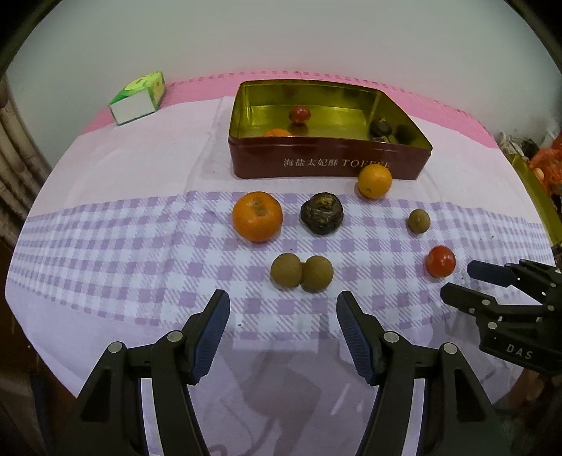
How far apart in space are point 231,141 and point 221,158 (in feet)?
0.186

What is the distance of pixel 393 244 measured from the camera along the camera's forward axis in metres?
0.188

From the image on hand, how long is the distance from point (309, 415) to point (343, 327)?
8.2cm

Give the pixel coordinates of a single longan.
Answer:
[419, 220]

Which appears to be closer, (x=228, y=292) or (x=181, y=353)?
(x=181, y=353)

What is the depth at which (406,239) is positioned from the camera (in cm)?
19.1

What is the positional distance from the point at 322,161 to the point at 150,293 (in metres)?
0.205

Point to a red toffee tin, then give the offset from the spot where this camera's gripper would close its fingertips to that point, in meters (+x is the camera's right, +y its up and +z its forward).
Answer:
(327, 165), offset (0.046, 0.110, 0.083)

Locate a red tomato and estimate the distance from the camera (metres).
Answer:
(440, 261), 0.157 metres

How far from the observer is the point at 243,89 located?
0.892 feet

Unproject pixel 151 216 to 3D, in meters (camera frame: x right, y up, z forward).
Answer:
(-0.136, 0.023, 0.195)

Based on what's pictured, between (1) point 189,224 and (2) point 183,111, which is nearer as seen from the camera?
(1) point 189,224

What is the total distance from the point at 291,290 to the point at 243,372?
7.3cm

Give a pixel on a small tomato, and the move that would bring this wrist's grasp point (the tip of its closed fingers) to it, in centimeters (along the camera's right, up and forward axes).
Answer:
(299,115), offset (2.4, 20.3, 13.1)

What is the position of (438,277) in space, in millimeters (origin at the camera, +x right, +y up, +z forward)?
(146, -37, 163)

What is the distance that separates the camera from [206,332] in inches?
3.15

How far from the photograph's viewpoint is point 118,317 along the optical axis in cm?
14.3

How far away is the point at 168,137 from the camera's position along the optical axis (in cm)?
26.8

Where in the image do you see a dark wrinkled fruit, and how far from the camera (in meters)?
(321, 213), 0.178 meters

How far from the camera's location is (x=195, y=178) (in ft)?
0.730

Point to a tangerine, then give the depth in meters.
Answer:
[257, 216], 0.163 meters

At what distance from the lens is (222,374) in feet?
0.417

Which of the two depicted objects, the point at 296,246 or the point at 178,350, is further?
the point at 296,246
